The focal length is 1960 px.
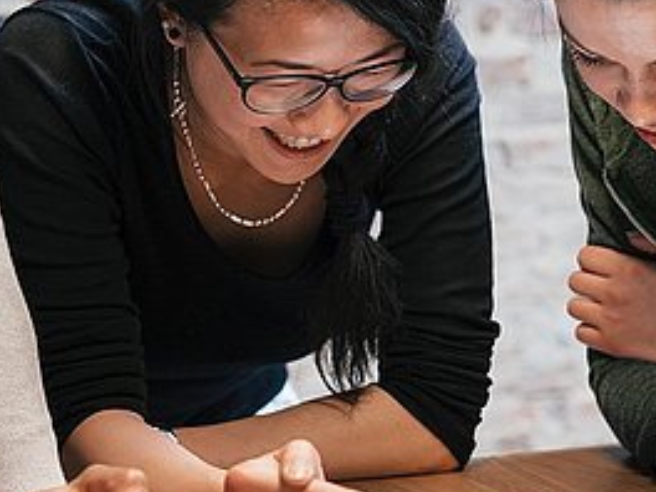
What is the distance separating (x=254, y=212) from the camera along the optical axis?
5.40ft

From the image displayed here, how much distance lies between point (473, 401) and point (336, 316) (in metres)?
0.14

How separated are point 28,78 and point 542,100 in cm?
172

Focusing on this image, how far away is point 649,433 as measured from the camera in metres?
1.54

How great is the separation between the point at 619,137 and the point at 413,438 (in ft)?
0.97

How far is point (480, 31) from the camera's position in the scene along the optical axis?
3.10 meters

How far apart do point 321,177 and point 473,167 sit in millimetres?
129

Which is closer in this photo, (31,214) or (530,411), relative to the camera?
(31,214)

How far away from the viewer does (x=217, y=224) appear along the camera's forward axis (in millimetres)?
1637

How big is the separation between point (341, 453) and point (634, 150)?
339mm

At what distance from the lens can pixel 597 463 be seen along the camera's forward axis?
1.63m

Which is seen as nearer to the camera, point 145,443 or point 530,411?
point 145,443

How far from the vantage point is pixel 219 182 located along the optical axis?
1.63 m

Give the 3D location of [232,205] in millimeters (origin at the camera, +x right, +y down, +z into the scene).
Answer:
(-80, -34, 1637)

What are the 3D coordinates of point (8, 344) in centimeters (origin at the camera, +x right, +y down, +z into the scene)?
(-23, 7, 141)

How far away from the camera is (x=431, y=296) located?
162 centimetres

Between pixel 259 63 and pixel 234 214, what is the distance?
228 mm

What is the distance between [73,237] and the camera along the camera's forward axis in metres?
1.53

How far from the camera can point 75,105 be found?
1549 millimetres

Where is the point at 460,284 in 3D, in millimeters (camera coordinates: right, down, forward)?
(110, 32, 1623)
